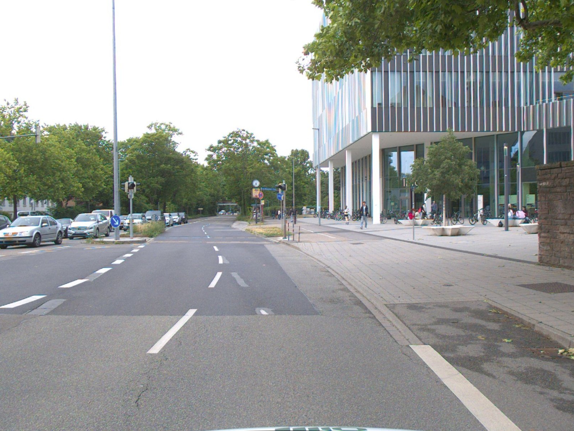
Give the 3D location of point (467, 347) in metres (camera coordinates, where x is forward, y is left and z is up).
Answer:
(6.60, -2.06, -1.43)

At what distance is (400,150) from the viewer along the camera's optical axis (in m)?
66.6

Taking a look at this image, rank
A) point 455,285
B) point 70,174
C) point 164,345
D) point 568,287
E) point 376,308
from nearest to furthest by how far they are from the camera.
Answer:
point 164,345 < point 376,308 < point 568,287 < point 455,285 < point 70,174

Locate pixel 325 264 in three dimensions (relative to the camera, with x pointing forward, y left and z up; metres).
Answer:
(17.17, -1.14, -1.39)

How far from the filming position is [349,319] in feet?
27.3

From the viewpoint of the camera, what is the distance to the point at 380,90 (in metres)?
53.9

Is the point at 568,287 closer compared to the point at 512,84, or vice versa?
the point at 568,287

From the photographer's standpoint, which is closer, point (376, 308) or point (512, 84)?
point (376, 308)

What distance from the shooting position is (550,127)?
5214 cm

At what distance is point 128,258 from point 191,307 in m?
10.9

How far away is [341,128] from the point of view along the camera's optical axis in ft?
223

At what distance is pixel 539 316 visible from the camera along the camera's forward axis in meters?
8.01

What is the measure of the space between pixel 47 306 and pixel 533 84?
53984mm

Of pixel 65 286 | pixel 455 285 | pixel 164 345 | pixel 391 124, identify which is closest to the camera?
pixel 164 345

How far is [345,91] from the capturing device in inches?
2545

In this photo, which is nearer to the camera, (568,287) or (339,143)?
(568,287)

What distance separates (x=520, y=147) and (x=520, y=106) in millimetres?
3629

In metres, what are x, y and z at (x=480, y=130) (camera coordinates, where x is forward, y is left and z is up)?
(54.10, -18.09, 7.59)

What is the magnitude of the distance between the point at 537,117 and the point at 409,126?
38.1ft

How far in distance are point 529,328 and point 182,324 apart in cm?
462

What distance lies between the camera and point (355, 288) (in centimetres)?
1187

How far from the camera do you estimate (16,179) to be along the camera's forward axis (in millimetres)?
60727

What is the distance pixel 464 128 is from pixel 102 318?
50443 millimetres
